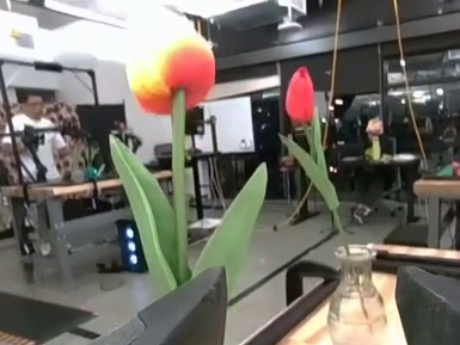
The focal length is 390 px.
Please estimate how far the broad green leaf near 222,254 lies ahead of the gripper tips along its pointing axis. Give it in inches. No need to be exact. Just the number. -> 1
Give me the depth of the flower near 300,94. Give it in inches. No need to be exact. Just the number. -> 15
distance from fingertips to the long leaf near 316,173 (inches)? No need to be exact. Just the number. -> 12
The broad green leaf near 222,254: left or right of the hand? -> left
